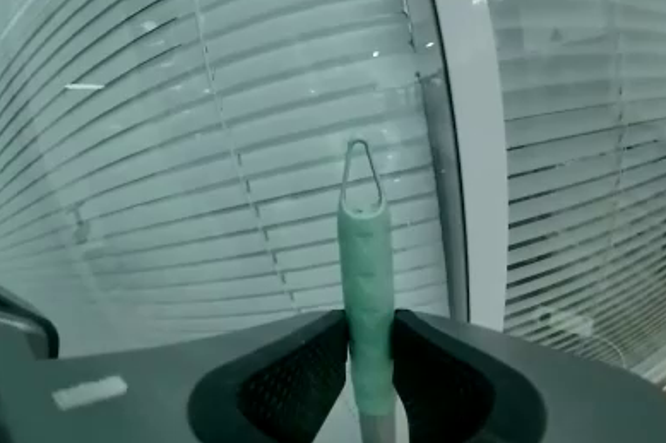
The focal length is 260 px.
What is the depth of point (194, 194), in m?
0.20
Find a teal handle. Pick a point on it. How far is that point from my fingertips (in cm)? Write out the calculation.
Where the fingertips would meet: pixel (357, 306), depth: about 10.7 cm
Teal handle: pixel (363, 224), depth: about 9.9 cm
Ahead = object depth - fingertip depth = 9.9 - 10.7 = -0.8 cm
Right of the fingertips: about 0.3 cm
Down from the fingertips: about -3.8 cm
Total distance = sqrt(ahead^2 + right^2 + down^2) = sqrt((-0.8)^2 + 0.3^2 + (-3.8)^2) = 3.9 cm
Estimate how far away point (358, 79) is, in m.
0.18
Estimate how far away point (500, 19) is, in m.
0.17
